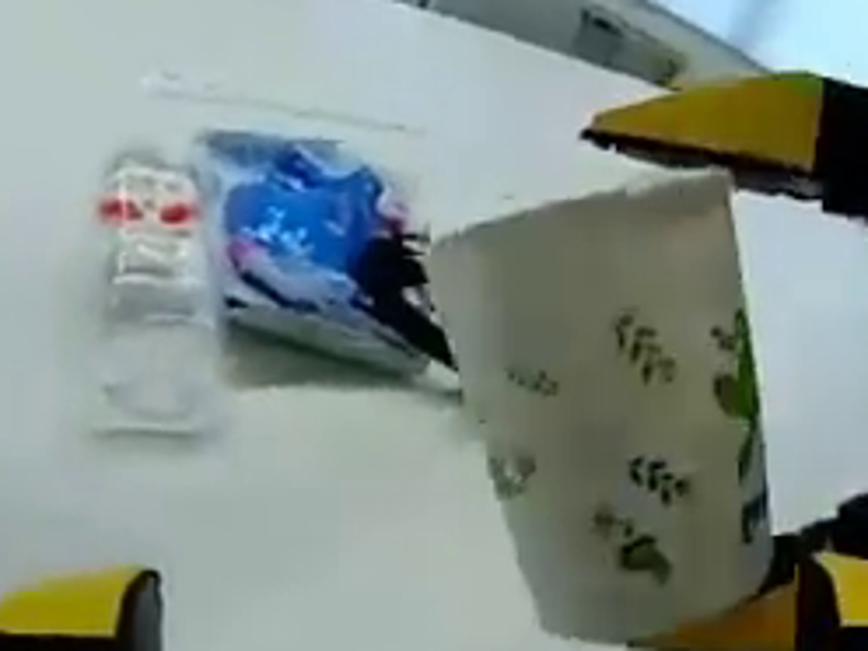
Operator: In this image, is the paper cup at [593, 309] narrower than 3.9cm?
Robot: no
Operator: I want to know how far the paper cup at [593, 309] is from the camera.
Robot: 119mm
